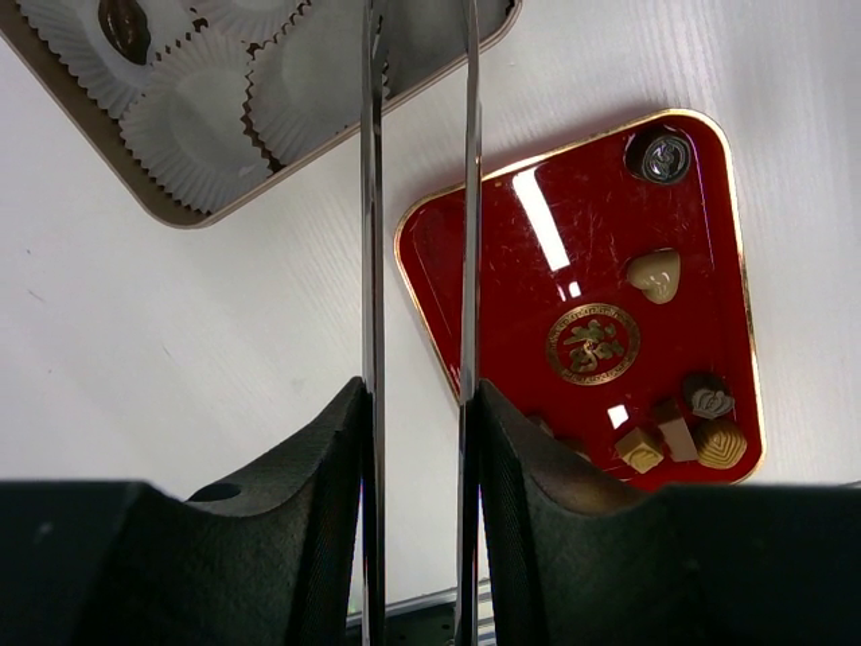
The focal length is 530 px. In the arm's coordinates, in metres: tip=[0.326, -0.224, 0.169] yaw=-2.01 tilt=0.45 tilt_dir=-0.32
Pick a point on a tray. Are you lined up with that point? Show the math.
Tray: pixel (572, 211)
Where the gripper would land: (438, 242)
Offset right in the picture ≈ 0.070 m
Offset up in the picture ≈ 0.018 m
Picture right, in the arm's axes = (cos(yaw), sin(yaw)) = (cos(-2.01), sin(-2.01)) = (-0.425, -0.905)
Picture up, in the arm's axes = (-sin(yaw), cos(yaw)) = (0.905, -0.425)
Move = offset right × picture right + offset up × picture up = 0.070 × (-0.425, -0.905) + 0.018 × (0.905, -0.425) = (-0.013, -0.071) m
New position = tip + move = (0.326, -0.224) + (-0.013, -0.071) = (0.313, -0.295) m
Distance to move = √((-0.013)² + (-0.071)²) = 0.072 m
Lined up (within 0.02 m)? 0.072 ≥ 0.02, so no
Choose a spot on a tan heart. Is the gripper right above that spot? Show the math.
Tan heart: pixel (653, 272)
Where the gripper would land: (438, 242)
Offset right in the picture ≈ 0.114 m
Offset up in the picture ≈ -0.013 m
Picture right, in the arm's axes = (cos(yaw), sin(yaw)) = (cos(-2.01), sin(-2.01)) = (-0.425, -0.905)
Picture up, in the arm's axes = (-sin(yaw), cos(yaw)) = (0.905, -0.425)
Move = offset right × picture right + offset up × picture up = 0.114 × (-0.425, -0.905) + (-0.013) × (0.905, -0.425) = (-0.060, -0.098) m
New position = tip + move = (0.326, -0.224) + (-0.060, -0.098) = (0.266, -0.322) m
Distance to move = √((-0.060)² + (-0.098)²) = 0.115 m
Lined up (within 0.02 m)? 0.115 ≥ 0.02, so no
